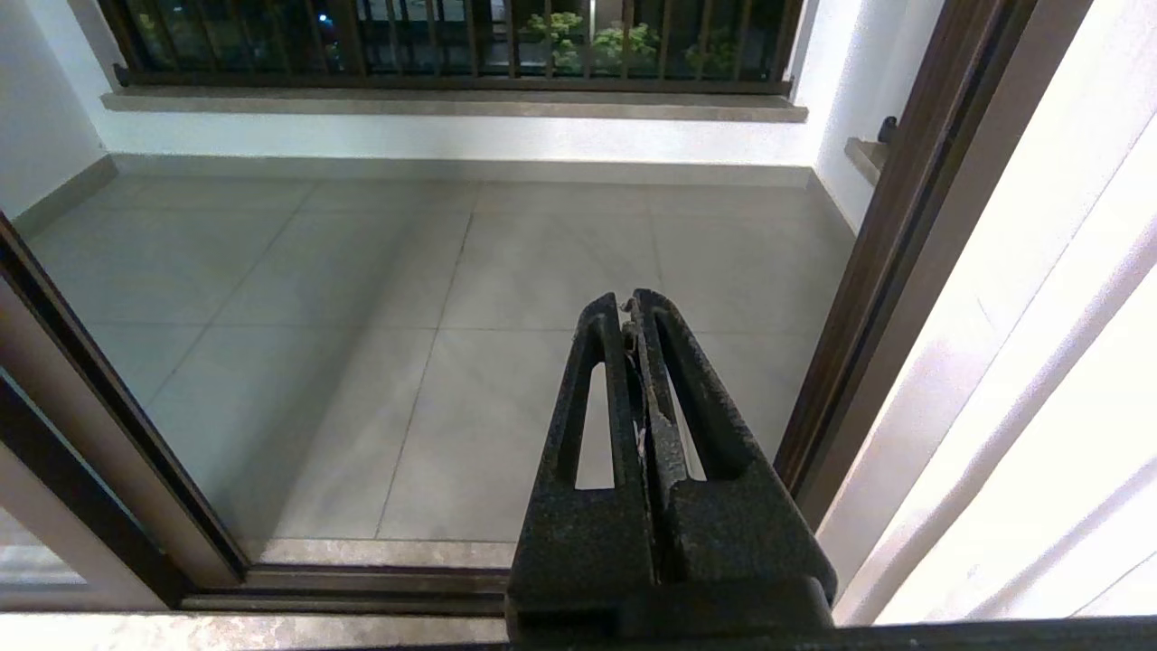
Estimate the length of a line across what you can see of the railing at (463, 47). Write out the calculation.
Actual span ~ 230.9 cm
Opposite edges: (120, 47), (790, 47)
Span in the image = 790 - 120 = 670 px
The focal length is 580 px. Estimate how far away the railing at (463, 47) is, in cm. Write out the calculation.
Distance from the camera = focal length * actual span / span in the image = 580 * 230.9 / 670 = 199.9 cm
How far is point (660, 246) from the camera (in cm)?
159.9
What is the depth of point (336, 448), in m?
1.194
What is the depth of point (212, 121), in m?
1.977
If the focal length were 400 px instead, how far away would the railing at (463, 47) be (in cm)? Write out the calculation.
Distance from the camera = focal length * actual span / span in the image = 400 * 230.9 / 670 = 137.9 cm
